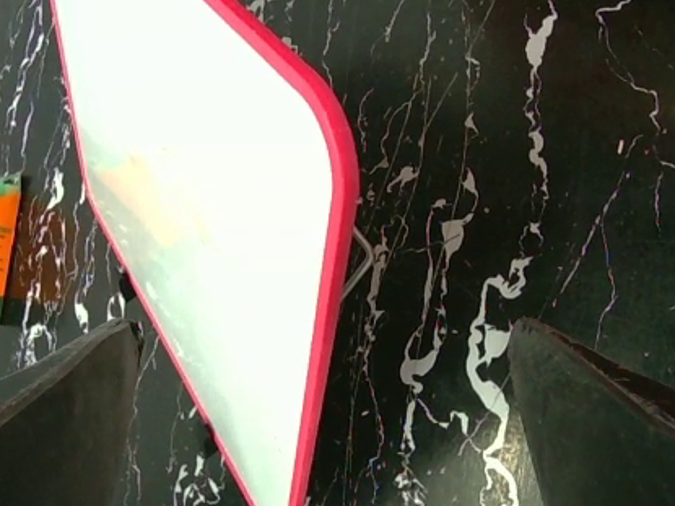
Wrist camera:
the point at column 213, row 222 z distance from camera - 27.4 cm
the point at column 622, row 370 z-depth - 10.8 cm
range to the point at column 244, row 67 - 19.7 cm
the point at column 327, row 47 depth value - 42.3 cm
